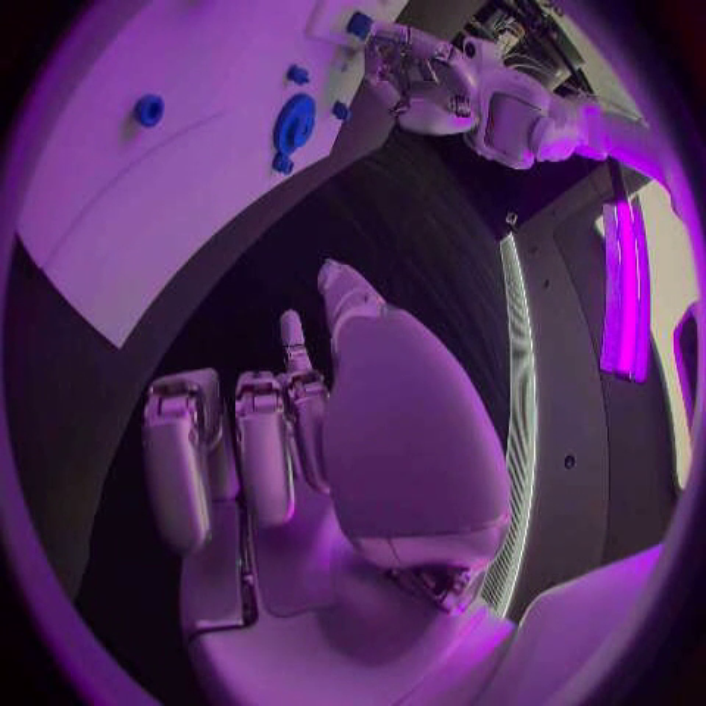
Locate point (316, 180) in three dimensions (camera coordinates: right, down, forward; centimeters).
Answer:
(-6.5, -29.6, 36.2)

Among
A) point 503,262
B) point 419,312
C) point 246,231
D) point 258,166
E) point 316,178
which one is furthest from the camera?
point 503,262

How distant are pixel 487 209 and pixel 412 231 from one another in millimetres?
1828

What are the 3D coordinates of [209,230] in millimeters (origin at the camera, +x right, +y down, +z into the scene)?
(-152, -108, 172)

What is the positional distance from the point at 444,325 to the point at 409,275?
31.1cm

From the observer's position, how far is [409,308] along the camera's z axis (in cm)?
96.2

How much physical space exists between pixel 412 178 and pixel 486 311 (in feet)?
3.420

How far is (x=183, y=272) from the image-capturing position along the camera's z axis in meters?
0.169

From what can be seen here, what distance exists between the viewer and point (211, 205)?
5.91 inches

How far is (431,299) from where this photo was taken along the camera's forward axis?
1056mm

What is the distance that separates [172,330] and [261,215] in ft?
0.613

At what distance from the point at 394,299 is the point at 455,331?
463 mm

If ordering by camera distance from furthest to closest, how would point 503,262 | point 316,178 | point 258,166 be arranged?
point 503,262
point 316,178
point 258,166

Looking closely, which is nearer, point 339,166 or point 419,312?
point 339,166

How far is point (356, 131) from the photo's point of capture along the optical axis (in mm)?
338

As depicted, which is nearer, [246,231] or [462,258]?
[246,231]

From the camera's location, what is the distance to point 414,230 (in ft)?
3.734

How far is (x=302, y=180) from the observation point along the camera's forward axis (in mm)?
307

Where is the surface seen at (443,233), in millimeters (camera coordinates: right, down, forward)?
(732, -733, 1311)

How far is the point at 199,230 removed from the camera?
15.6 centimetres

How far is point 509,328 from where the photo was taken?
1.502 metres

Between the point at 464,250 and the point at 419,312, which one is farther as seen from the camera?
the point at 464,250

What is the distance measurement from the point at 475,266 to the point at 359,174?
1136mm
